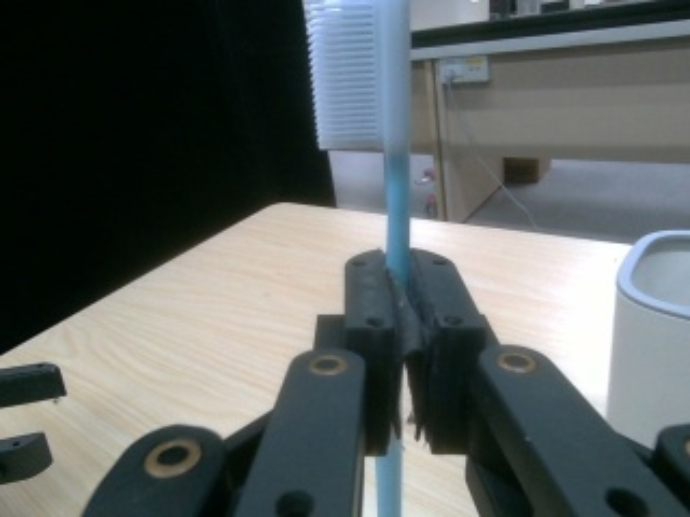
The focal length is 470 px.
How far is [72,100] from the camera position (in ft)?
3.60

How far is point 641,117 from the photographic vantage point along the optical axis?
131.2cm

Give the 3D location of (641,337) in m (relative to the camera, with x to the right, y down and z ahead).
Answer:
(0.128, 0.034, 0.198)

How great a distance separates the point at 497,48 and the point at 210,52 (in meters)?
0.86

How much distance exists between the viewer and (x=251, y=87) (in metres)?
1.46

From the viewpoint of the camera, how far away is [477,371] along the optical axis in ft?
0.24

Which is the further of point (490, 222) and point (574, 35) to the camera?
point (490, 222)

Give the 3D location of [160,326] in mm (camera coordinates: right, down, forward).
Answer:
(-179, 66, 458)

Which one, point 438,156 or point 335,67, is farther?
point 438,156

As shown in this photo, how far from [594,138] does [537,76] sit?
0.845 feet

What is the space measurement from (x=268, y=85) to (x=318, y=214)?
0.97m

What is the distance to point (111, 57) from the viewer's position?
1160 millimetres

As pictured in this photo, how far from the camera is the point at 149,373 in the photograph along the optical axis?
1.298 feet

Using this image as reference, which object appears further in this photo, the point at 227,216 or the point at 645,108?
the point at 227,216

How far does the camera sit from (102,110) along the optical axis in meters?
1.16

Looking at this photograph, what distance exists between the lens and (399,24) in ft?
0.27

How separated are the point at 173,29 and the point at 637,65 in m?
1.27

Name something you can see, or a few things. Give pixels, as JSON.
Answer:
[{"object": "blue toothbrush", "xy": [391, 162]}]
